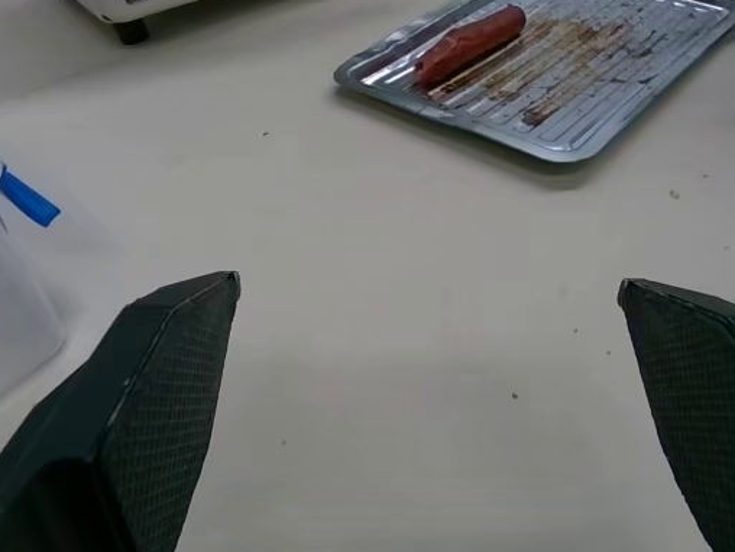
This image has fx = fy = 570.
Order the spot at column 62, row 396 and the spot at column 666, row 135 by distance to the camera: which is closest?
the spot at column 62, row 396
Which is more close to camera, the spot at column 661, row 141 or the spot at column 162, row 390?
the spot at column 162, row 390
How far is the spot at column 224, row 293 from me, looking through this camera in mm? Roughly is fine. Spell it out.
ninety-seven millimetres
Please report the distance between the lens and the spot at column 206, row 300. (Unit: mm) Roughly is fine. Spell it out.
eighty-eight millimetres
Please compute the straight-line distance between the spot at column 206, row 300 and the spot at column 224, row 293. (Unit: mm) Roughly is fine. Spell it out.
nine millimetres
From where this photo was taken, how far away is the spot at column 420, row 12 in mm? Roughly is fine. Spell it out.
three hundred fifty-six millimetres
